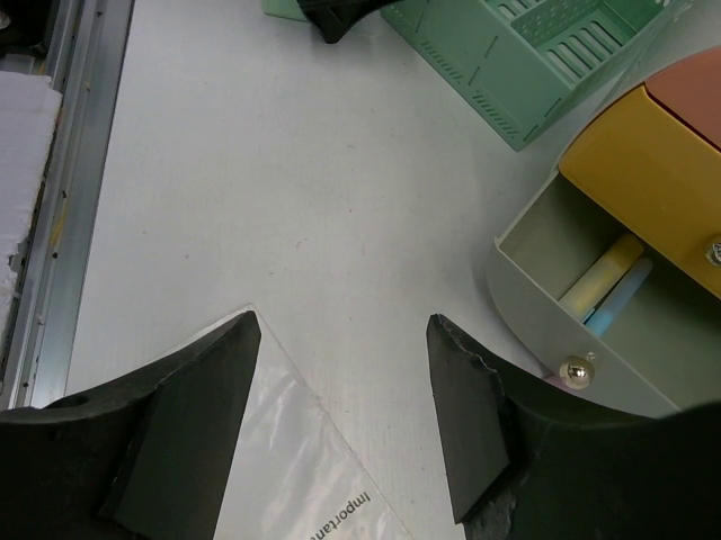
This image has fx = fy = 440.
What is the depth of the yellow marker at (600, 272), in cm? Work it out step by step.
Actual span ≈ 2.3 cm
Edges: (593, 266), (613, 285)
Apparent span = √((613 - 593)² + (285 - 266)²) = 28 px
Distance from the camera = focal length · actual span / apparent span = 440 · 2.3 / 28 = 36.1 cm
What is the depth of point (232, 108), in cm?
39.4
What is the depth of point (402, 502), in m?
0.311
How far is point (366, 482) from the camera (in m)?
0.309
